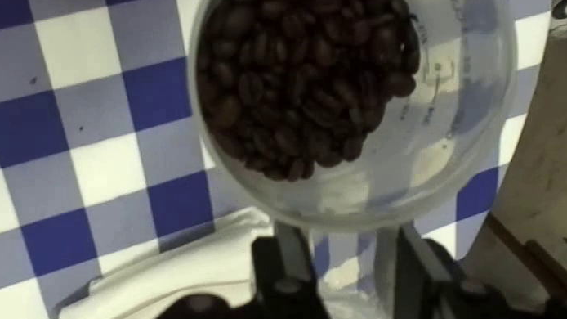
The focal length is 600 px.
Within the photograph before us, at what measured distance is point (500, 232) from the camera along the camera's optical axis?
1650mm

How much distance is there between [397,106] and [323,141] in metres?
0.028

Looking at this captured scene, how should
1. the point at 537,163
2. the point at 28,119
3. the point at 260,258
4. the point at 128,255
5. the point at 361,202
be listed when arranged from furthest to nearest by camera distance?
the point at 537,163
the point at 128,255
the point at 28,119
the point at 361,202
the point at 260,258

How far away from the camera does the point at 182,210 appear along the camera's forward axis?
420mm

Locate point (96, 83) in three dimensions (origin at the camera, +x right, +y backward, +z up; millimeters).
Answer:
(-117, -369, 47)

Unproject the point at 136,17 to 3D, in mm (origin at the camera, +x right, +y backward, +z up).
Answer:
(-90, -367, 87)

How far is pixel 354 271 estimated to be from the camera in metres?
0.504

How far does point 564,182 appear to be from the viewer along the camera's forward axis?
1843mm

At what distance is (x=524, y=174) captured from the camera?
1.765 metres

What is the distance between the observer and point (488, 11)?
0.167 m

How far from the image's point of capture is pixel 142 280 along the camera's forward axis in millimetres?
409

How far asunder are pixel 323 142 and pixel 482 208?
0.385 metres

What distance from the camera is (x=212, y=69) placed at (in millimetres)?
191

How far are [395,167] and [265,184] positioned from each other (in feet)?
0.136

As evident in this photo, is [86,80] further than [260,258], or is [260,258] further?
[86,80]

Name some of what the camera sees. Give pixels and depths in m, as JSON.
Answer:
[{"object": "beans", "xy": [309, 64], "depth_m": 0.192}]

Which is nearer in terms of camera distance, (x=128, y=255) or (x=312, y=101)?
(x=312, y=101)
